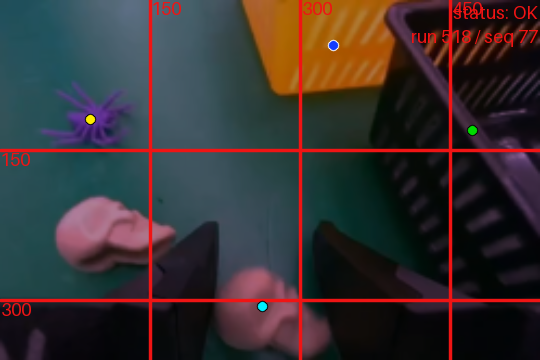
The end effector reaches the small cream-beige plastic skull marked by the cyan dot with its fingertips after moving 0.3 cm left, 1.0 cm down and 2.2 cm back.
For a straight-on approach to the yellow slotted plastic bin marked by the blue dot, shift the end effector 2.8 cm right and 6.1 cm up.
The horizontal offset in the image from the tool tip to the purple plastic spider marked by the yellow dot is 6.8 cm left.
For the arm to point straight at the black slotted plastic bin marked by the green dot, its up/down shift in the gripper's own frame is 4.0 cm up.
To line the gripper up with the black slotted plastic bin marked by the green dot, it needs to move 4.8 cm right.
